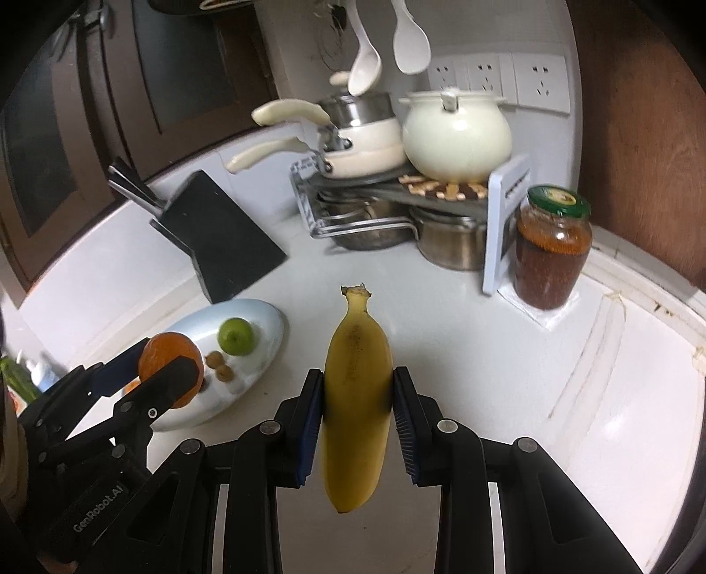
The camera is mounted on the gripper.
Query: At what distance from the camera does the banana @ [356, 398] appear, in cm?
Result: Somewhere near 10.2 centimetres.
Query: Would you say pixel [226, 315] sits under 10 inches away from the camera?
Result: no
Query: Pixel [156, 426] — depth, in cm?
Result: Close to 26.3 centimetres.
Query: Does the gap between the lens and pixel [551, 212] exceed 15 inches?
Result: no
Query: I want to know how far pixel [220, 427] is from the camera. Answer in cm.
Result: 26.9 centimetres from the camera.
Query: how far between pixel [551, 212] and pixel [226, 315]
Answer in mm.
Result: 469 millimetres or so.
